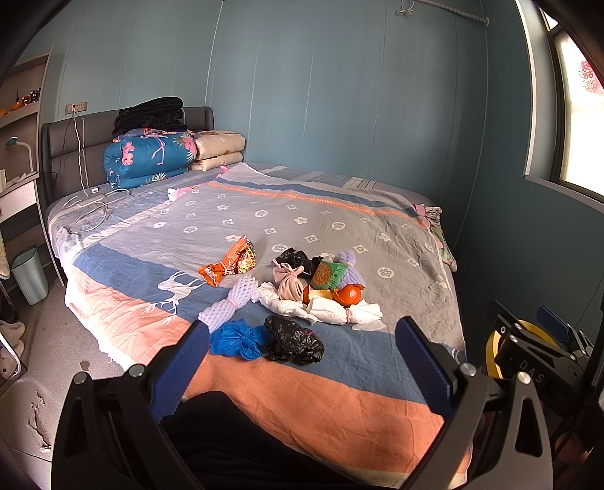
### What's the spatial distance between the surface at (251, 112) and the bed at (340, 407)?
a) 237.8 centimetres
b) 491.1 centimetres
a) 237.8 centimetres

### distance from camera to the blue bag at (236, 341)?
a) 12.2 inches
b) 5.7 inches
a) 12.2 inches

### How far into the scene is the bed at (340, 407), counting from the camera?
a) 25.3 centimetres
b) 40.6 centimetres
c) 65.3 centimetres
a) 25.3 centimetres

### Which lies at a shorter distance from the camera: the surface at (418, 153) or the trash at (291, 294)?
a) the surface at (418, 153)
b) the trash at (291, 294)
b) the trash at (291, 294)

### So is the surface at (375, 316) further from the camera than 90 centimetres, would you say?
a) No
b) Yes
a) No

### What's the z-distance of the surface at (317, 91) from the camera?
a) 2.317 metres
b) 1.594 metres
b) 1.594 metres

